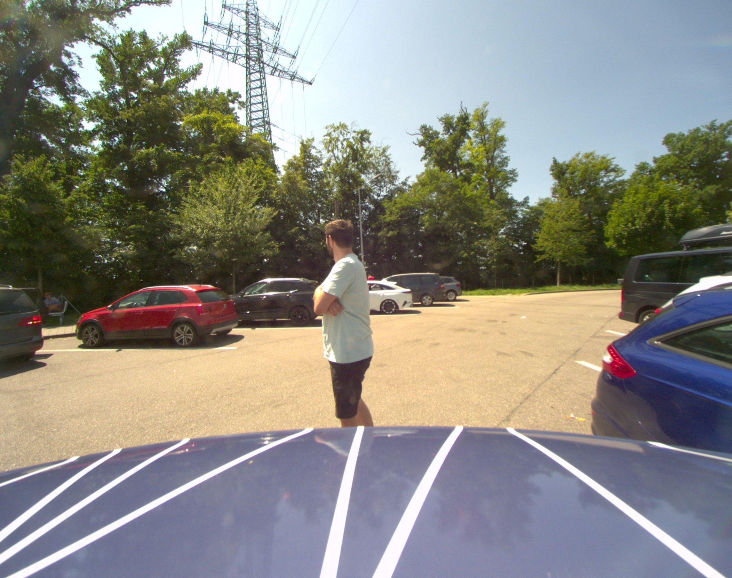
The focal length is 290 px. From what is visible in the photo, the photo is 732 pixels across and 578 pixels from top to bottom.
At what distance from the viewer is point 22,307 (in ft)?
18.6

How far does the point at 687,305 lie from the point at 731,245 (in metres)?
3.49

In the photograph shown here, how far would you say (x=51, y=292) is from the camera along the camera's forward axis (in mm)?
16772

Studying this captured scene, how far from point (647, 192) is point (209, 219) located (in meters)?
35.8

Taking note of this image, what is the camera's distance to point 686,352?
5.04ft

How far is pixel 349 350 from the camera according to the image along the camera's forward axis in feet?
6.27

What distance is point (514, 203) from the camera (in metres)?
39.4

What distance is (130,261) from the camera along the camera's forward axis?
61.0 feet

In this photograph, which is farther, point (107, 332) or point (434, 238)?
point (434, 238)

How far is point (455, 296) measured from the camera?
17.3 metres

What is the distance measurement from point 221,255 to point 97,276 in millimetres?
9121

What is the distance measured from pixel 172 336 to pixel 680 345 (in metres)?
8.08

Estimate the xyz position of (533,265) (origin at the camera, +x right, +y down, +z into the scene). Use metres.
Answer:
(19.81, -2.80, 34.56)

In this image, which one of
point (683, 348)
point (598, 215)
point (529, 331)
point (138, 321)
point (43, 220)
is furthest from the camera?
point (598, 215)

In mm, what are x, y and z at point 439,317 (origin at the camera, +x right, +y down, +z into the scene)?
(2913, 1128, 11515)

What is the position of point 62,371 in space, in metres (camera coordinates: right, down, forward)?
(-5.98, 1.63, 5.70)

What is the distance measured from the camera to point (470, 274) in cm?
3199

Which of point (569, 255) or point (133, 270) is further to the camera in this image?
point (569, 255)

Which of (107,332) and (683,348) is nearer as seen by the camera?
(683,348)

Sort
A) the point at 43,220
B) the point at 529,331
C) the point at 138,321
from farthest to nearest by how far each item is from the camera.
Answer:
the point at 43,220 > the point at 529,331 > the point at 138,321

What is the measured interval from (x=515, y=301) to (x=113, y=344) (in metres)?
17.7

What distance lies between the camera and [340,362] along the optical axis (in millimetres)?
1878

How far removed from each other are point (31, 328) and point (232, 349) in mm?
3736
